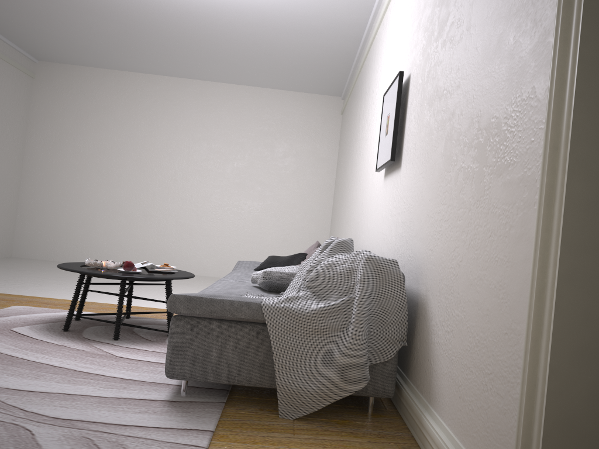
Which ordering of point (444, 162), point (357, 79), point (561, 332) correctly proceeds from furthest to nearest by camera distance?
point (357, 79), point (444, 162), point (561, 332)

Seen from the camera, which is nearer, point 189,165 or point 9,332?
point 9,332

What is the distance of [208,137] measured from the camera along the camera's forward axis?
8.57 meters

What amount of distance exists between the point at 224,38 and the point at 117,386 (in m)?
5.16

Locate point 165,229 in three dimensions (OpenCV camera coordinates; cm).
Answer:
(-254, 7, 850)

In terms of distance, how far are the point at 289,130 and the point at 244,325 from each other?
6585 mm

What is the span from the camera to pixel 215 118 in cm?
858

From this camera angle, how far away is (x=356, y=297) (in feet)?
7.67

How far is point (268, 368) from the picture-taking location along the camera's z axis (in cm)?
239

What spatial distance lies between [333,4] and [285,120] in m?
3.45

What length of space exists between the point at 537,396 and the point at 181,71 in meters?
7.96

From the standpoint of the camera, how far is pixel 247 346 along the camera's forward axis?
239cm

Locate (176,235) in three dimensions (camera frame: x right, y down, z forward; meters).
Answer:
(-2.35, 0.18, 8.51)

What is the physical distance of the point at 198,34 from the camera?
6.52 meters

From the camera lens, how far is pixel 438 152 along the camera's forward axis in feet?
7.90

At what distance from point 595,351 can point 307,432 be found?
4.30 ft

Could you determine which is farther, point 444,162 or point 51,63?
point 51,63

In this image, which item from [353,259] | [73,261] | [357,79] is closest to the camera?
[353,259]

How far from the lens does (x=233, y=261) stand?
28.1 feet

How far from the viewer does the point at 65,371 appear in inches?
103

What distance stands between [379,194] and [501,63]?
223 cm

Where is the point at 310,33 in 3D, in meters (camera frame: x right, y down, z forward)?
(-0.11, -2.26, 6.10)
